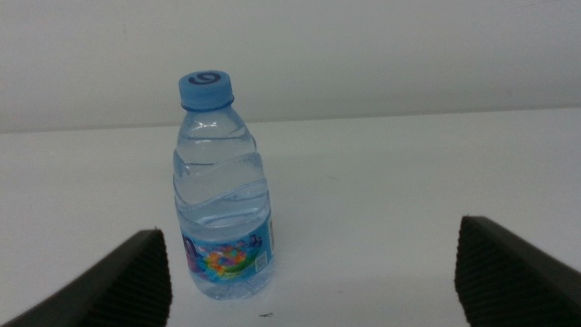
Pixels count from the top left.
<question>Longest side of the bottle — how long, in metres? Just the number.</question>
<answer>0.161</answer>
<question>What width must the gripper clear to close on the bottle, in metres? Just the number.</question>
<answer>0.059</answer>
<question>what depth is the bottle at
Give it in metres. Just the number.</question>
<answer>0.292</answer>
